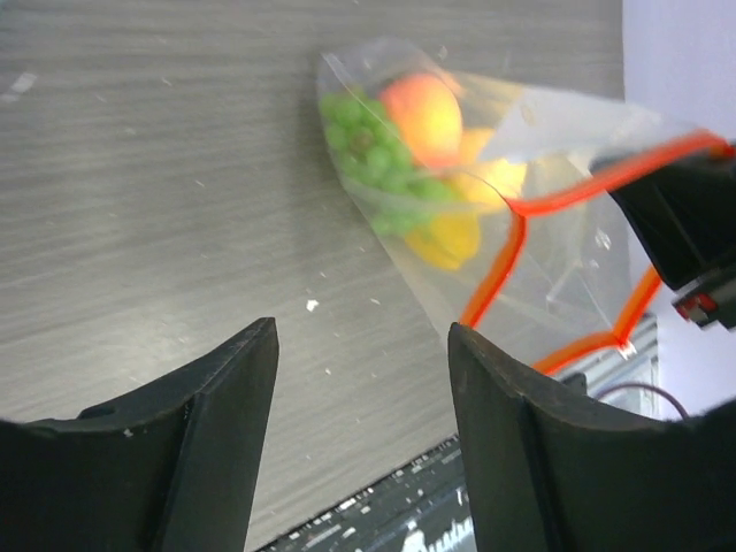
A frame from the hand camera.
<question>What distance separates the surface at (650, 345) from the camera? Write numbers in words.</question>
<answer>twenty-nine inches</answer>
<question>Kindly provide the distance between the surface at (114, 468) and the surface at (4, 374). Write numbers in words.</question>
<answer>twelve inches</answer>
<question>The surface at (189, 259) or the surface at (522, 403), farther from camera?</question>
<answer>the surface at (189, 259)</answer>
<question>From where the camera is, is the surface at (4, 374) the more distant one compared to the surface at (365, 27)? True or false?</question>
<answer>false</answer>
